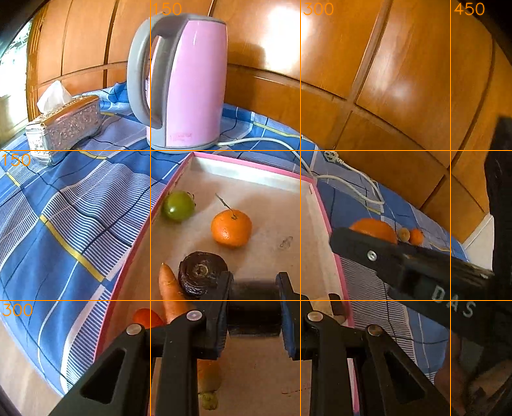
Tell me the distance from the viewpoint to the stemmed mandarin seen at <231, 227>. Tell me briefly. Estimated at 18.3 cm.
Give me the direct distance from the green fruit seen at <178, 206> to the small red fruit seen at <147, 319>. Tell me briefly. Approximately 11.4 cm.
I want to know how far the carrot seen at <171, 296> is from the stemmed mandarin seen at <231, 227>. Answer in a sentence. I'd say 8.2 cm.
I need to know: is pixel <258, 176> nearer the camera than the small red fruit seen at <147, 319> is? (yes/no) no
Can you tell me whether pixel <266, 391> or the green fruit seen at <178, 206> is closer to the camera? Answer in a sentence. Pixel <266, 391> is closest.
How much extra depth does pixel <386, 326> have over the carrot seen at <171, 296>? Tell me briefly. Something like 4.3 cm.
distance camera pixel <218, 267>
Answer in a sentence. It's about 15.4 cm away.
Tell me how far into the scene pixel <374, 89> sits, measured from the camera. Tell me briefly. Maybe 35.4 cm.
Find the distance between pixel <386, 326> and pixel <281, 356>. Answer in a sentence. My estimate is 14.2 cm.
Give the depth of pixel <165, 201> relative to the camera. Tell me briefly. About 18.9 cm.
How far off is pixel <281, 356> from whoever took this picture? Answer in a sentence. Its depth is about 12.7 cm.
